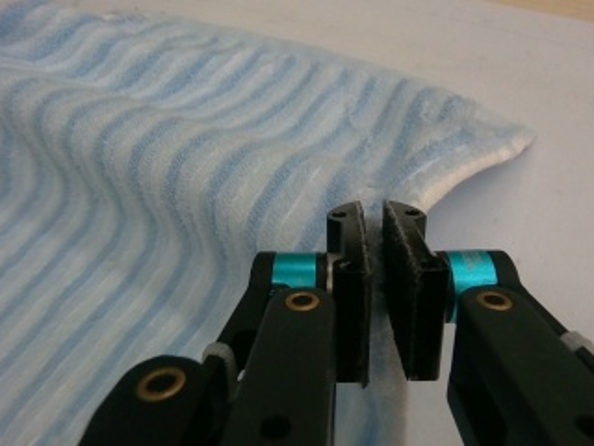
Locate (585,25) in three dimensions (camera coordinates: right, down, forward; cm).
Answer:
(15.7, -10.8, 20.6)

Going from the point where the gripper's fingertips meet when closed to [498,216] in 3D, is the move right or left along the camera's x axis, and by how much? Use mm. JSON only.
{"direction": "right", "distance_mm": 62}

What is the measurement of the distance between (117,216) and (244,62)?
0.343ft

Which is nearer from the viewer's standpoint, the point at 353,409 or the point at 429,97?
the point at 353,409

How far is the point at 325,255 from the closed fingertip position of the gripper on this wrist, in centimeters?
2.9

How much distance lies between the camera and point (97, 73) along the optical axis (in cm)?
22.4

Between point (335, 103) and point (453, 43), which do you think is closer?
point (335, 103)

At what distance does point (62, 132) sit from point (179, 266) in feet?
0.31

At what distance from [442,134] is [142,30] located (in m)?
0.18

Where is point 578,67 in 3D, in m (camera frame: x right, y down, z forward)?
(0.141, -0.078, 0.189)

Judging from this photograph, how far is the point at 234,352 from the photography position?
0.07 meters

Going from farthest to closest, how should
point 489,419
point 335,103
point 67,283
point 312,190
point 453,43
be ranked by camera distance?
1. point 453,43
2. point 335,103
3. point 67,283
4. point 312,190
5. point 489,419

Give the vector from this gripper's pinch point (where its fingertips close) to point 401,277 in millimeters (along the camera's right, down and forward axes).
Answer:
(4, 3, -27)

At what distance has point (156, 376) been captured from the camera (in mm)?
57

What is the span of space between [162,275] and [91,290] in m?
0.03

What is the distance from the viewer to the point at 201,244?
158mm

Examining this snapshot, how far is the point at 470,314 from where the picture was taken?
64 mm

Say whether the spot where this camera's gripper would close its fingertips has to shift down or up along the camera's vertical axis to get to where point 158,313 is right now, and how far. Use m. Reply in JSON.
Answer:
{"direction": "down", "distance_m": 0.023}

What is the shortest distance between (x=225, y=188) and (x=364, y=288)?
8.7 cm

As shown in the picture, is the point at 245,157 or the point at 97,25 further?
the point at 97,25

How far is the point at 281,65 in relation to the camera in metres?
0.21

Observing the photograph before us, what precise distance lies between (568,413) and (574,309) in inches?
4.17

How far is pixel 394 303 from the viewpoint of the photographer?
0.09 meters

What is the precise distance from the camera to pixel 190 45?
23.1 cm

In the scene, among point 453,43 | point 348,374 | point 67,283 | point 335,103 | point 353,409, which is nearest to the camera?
point 348,374

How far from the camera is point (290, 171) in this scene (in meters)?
0.15

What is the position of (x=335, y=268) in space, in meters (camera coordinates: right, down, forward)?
(0.008, 0.009, 0.079)
